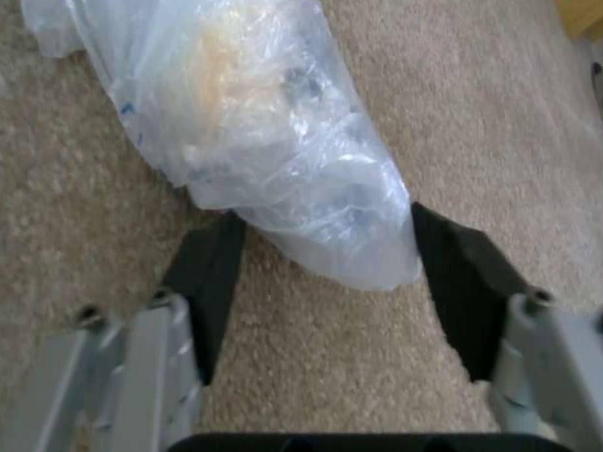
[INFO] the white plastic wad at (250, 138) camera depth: 3.8 inches
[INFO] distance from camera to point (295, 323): 5.9 inches
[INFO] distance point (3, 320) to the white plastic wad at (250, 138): 3.4 inches
